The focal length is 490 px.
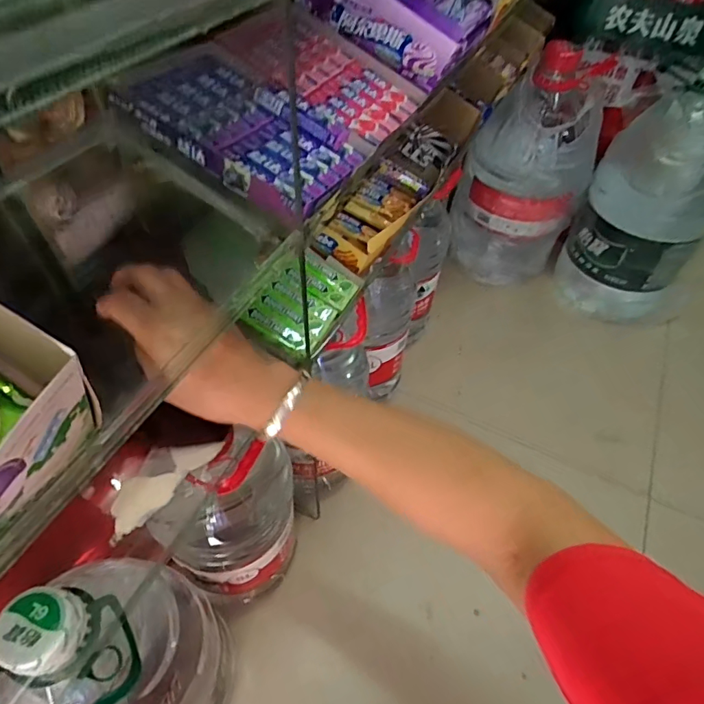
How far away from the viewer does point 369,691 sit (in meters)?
0.593

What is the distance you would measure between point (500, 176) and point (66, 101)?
2.544ft

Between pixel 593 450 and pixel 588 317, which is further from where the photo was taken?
pixel 588 317

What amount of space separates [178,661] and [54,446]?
1.072ft

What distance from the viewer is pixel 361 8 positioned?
42.9cm

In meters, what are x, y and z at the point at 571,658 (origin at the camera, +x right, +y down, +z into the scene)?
(0.098, 0.137, 0.218)

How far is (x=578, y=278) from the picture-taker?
1.022 meters

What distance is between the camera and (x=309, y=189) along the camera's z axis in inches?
13.06

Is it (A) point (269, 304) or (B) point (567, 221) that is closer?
(A) point (269, 304)

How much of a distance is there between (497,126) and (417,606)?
0.800 metres

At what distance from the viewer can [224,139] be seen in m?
0.330

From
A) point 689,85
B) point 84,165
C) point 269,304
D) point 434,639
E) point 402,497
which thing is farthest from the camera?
point 689,85

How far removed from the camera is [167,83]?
34.0 centimetres

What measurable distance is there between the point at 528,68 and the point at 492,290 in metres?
0.441

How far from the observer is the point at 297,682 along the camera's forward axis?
1.948ft

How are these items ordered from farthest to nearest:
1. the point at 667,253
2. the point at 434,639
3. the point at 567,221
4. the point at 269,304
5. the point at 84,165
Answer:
the point at 567,221 → the point at 667,253 → the point at 434,639 → the point at 269,304 → the point at 84,165

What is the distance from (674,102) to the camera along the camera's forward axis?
77.0cm

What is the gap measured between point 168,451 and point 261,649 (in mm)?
388

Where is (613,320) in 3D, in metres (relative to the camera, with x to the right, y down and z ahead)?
(0.551, -0.067, 1.021)

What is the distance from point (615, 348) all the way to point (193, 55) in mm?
976

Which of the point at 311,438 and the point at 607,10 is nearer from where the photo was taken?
the point at 311,438

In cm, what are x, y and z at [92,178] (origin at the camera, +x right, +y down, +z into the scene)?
(-19.1, -12.7, 35.6)

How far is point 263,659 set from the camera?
0.608 meters
